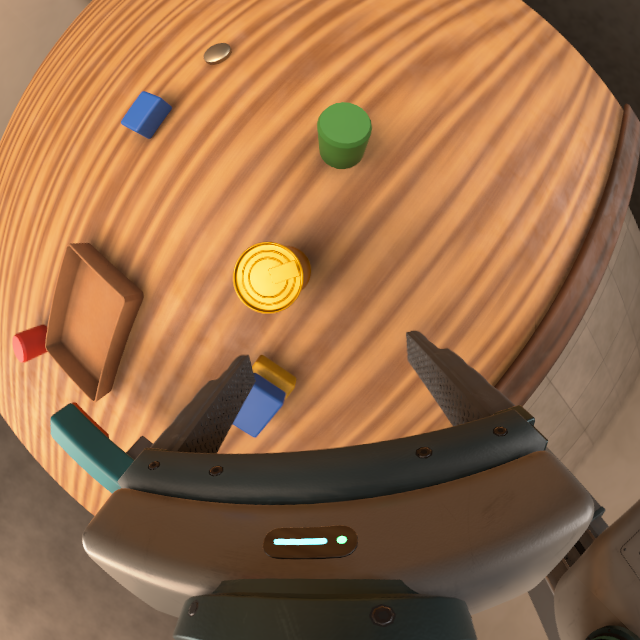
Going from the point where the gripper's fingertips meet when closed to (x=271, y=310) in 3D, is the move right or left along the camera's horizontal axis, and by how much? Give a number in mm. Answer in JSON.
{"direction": "left", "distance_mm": 49}

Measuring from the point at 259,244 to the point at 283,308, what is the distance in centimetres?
5.8

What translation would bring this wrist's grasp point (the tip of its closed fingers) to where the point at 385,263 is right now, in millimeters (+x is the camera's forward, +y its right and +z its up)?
(121, 74, 99)

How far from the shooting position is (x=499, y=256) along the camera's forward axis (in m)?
0.32

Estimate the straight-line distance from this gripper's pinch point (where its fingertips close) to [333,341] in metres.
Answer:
0.15

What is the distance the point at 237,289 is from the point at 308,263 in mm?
109

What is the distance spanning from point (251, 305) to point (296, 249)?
99 mm

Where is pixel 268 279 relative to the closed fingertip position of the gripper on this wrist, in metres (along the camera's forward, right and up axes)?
(0.024, -0.051, 0.064)

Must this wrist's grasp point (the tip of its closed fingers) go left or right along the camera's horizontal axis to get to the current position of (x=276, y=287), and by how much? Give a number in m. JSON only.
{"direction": "left", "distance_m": 0.044}

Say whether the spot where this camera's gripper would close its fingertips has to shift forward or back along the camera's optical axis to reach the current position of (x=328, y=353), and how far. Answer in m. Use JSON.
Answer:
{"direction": "forward", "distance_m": 0.150}

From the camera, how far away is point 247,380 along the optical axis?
0.19m

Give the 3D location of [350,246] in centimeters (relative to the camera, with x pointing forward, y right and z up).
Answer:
(32.3, 3.7, 8.9)

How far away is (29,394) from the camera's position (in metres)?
0.42

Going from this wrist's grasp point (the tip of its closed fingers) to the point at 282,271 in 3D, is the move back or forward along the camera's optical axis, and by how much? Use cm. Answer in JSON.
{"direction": "forward", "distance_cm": 2.0}

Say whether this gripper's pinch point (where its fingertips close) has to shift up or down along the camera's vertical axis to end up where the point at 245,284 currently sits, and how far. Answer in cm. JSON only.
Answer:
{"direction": "up", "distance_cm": 6.0}

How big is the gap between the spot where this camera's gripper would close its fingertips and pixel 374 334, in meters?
0.16

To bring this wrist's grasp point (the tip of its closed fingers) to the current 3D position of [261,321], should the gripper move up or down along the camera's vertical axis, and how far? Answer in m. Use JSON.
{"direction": "up", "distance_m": 0.027}

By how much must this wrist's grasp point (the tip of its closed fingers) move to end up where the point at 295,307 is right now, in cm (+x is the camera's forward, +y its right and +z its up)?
(13.7, -3.7, 4.5)

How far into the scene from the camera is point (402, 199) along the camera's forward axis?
0.31 meters

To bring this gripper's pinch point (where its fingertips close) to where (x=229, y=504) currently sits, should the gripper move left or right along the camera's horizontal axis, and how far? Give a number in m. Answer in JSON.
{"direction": "left", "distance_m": 0.029}
